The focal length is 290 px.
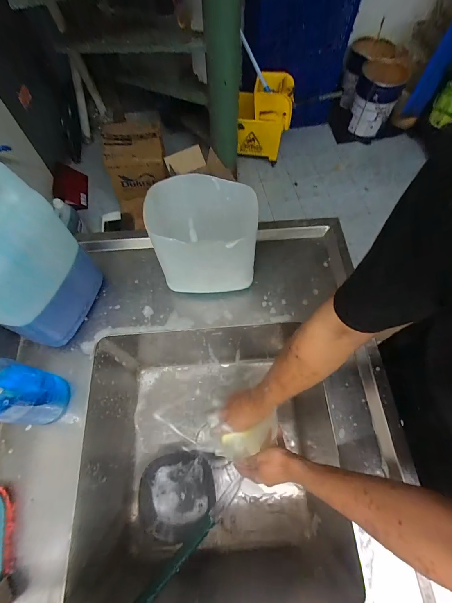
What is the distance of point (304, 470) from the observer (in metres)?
0.456

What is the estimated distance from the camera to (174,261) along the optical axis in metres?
0.579

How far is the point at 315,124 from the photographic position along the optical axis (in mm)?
2084

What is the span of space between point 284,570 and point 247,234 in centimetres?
69.2

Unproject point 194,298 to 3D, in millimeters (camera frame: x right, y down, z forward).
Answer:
(-71, -8, 653)

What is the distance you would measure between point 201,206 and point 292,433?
0.644 metres

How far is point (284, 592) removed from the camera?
1.670 feet

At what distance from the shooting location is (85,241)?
696 mm

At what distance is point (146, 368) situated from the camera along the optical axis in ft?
2.854

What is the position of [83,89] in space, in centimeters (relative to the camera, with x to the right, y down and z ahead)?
(-102.2, -152.0, 206.1)

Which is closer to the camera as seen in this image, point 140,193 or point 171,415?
point 171,415

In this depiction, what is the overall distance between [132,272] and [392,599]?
74.2 centimetres

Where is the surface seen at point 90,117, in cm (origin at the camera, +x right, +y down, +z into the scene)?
(-108.6, -147.3, 230.9)

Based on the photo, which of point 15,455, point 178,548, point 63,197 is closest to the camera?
point 15,455

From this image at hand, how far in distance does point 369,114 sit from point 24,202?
96.12 inches

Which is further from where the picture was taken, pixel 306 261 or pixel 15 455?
pixel 306 261

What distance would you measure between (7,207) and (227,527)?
2.693 feet

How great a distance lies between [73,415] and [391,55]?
2854mm

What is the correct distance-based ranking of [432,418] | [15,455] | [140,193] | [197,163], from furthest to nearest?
1. [140,193]
2. [197,163]
3. [15,455]
4. [432,418]

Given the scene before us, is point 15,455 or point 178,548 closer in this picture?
point 15,455

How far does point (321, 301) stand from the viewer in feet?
2.112

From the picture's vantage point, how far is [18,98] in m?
1.756

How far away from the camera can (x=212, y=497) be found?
29.03 inches
